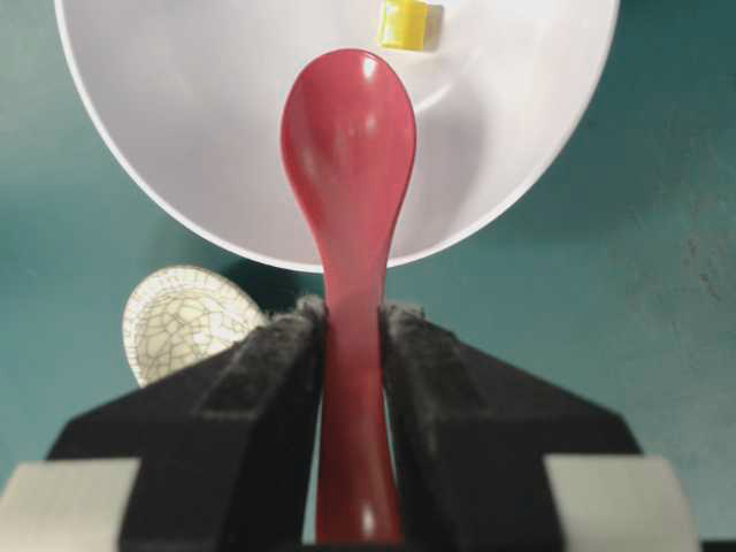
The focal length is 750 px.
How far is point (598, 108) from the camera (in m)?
0.239
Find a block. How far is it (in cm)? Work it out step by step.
Pixel: (405, 24)
Endpoints: (381, 21), (425, 27)
Size in the image = sqrt((425 - 381)**2 + (27 - 21)**2) = 44 px
Physical size ~ 1.4 cm
Distance from the camera = focal length * physical size / size in the image = 750 * 1.4 / 44 = 23.9 cm
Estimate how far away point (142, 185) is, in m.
0.223
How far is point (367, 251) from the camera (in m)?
0.169
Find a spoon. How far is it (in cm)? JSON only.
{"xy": [349, 150], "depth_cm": 17.9}
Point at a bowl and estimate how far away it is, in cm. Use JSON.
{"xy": [173, 114], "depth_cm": 23.5}
